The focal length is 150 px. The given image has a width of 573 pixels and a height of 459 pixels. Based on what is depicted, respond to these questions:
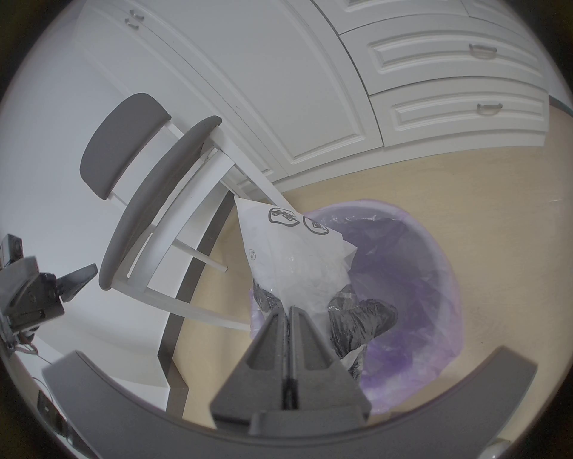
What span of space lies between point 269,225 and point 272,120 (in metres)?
0.520

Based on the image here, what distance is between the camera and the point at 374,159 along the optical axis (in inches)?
19.20

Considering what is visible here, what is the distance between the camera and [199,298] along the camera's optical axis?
742 millimetres

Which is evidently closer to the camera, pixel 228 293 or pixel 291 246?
pixel 291 246

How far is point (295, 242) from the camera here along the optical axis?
0.099 meters

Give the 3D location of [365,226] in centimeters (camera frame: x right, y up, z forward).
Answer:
(10.0, 0.5, 18.1)

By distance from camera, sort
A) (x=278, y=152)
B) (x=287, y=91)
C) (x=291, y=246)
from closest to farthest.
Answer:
(x=291, y=246) → (x=287, y=91) → (x=278, y=152)

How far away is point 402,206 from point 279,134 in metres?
0.473

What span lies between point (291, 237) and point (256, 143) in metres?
0.594

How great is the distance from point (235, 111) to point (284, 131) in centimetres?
19.1

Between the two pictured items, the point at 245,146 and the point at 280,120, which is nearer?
the point at 280,120

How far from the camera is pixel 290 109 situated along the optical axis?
414 mm

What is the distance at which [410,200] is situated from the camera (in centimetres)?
37.1

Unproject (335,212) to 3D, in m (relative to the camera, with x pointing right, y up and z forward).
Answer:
(0.067, 0.024, 0.204)

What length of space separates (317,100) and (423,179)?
0.403 meters

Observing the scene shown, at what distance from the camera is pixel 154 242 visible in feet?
0.710

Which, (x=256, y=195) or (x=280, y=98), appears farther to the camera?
(x=256, y=195)

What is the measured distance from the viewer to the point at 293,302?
85 millimetres

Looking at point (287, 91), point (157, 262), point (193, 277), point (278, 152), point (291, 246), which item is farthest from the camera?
point (193, 277)

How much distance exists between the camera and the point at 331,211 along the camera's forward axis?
0.681ft

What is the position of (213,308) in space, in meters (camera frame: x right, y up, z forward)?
(-0.341, -0.366, 0.634)

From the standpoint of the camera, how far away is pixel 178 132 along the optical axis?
1.403 feet

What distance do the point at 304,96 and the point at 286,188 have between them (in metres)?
0.438
